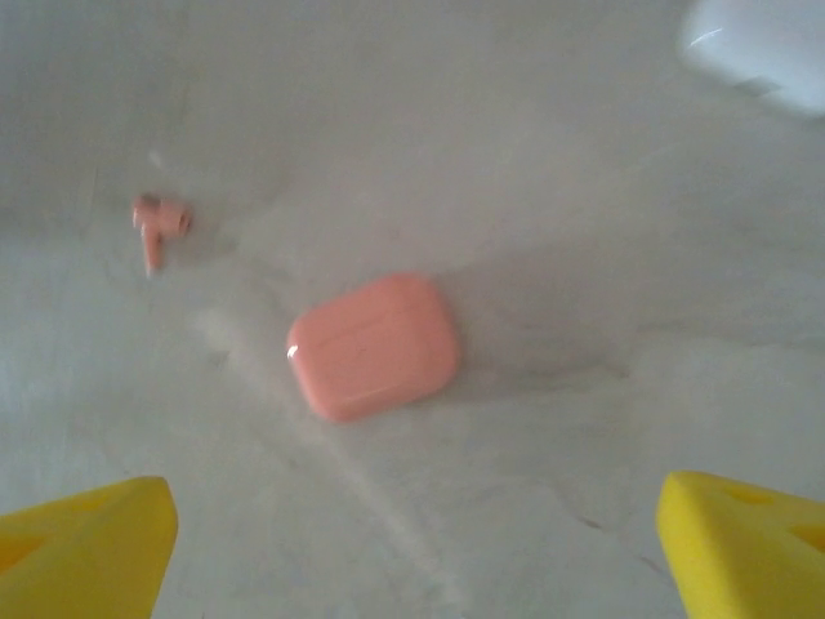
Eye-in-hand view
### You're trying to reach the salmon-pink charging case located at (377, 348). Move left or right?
Left.

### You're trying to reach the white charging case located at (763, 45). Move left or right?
Right.

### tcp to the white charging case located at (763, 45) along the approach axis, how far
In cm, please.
10.1 centimetres.

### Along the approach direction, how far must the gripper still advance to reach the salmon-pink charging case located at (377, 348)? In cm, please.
8.3 centimetres.

